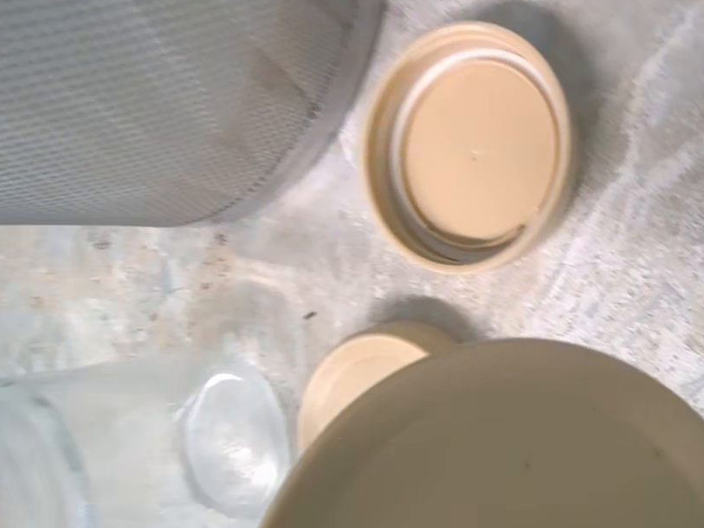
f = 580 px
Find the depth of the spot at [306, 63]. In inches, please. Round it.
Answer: The camera is 9 inches from the spot at [306, 63].
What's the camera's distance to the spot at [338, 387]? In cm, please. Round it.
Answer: Its depth is about 24 centimeters.
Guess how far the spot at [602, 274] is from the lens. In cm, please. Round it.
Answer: I'd estimate 19 centimeters.
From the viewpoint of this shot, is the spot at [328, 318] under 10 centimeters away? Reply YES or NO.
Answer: NO
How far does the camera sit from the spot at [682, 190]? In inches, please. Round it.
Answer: Estimated at 7 inches.
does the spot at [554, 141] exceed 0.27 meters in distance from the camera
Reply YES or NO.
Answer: NO
